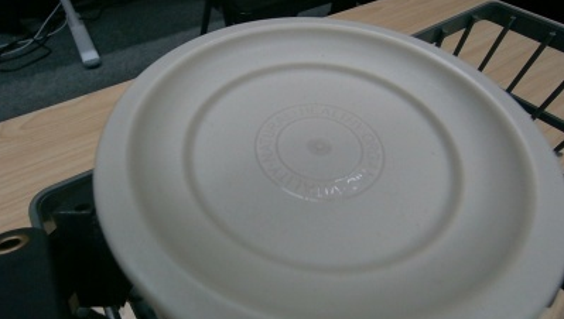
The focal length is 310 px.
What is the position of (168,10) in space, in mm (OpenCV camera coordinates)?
(-641, -845, 1716)

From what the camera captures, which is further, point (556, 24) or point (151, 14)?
point (151, 14)

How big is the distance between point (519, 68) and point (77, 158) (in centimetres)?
41.4

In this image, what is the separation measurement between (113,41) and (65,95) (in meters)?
0.423

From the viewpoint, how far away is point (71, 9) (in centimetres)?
142.3

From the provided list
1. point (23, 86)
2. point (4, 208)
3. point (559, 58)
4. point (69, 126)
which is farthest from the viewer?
point (23, 86)

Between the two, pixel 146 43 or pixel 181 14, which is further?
pixel 181 14

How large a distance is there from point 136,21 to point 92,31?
221mm

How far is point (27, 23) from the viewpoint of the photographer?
4.954ft

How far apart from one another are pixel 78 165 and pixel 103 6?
1934 mm

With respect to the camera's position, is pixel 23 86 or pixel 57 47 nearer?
pixel 23 86

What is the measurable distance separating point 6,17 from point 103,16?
0.415 meters

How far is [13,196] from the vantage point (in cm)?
19.6

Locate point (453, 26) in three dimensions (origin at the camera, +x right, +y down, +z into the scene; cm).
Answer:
(8.8, -6.9, 15.7)

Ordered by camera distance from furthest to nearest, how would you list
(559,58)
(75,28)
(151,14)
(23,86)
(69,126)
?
(151,14)
(75,28)
(23,86)
(559,58)
(69,126)

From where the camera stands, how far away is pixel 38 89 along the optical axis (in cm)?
122.1

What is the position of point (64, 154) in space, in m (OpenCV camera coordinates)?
(-0.159, -0.004, 0.220)

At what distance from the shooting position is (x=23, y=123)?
0.239 meters

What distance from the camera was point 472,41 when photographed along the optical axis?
34.7cm

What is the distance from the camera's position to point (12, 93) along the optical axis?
119.7cm

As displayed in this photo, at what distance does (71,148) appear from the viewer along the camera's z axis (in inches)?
8.81

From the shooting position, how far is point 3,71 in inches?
50.62

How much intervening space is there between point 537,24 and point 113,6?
2.068 m
